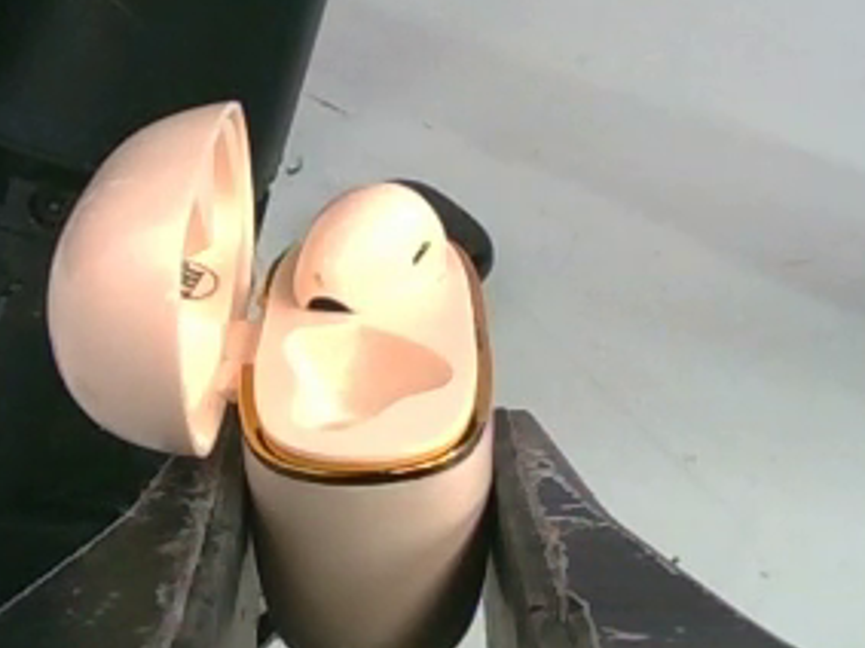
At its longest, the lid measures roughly 31 mm.
